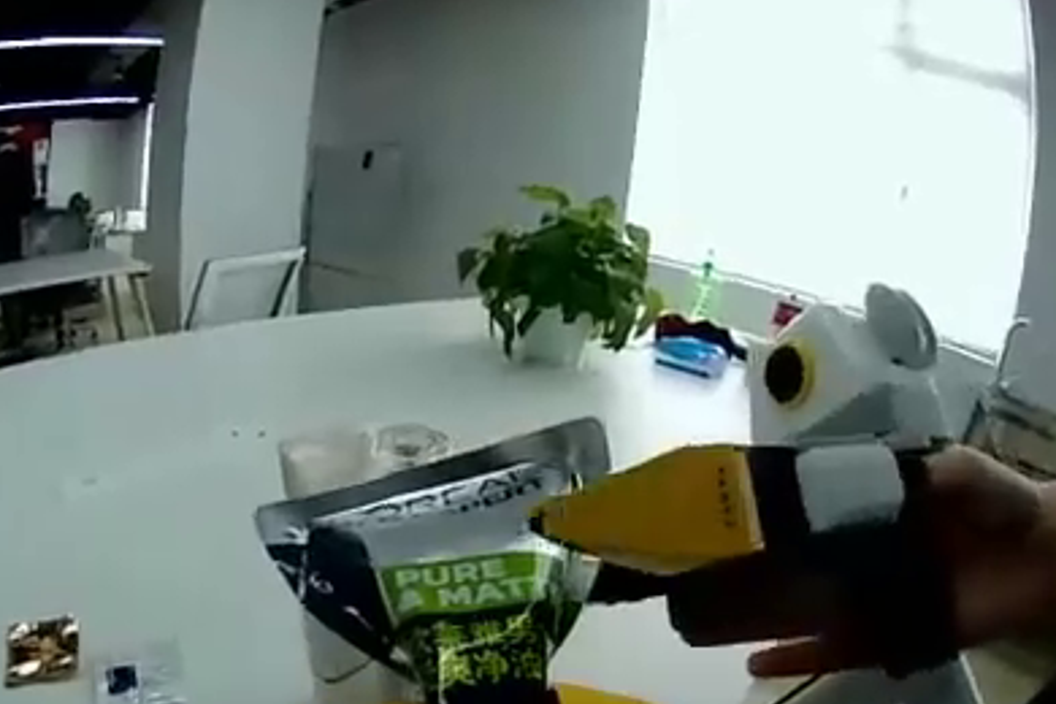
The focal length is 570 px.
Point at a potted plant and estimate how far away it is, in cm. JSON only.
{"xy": [561, 282], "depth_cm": 98.4}
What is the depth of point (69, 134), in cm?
364.4
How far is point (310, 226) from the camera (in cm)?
367.5
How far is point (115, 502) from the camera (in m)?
0.497
